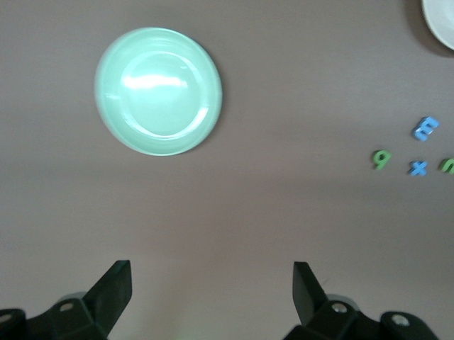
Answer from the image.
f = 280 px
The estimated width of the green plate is 20.5 cm.
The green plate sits 46.1 cm from the camera.
